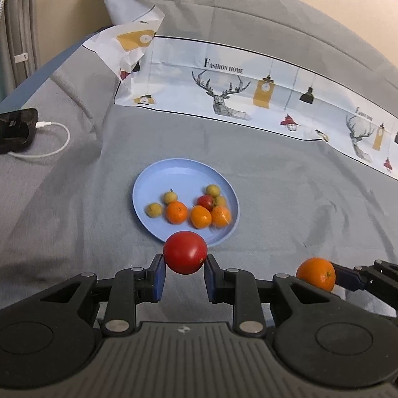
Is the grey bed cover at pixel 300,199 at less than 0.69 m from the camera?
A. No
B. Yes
B
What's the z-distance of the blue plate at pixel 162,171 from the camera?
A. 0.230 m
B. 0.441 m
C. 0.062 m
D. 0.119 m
B
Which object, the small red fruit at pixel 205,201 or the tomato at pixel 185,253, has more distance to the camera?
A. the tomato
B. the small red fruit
B
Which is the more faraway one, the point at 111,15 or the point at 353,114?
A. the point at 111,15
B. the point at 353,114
B
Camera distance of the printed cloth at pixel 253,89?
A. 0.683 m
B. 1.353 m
A
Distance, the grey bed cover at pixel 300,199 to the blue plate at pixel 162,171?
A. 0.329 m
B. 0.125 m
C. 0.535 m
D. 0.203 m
A
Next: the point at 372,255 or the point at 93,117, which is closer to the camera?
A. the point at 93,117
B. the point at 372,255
A
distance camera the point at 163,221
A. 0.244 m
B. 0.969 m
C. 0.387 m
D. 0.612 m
C
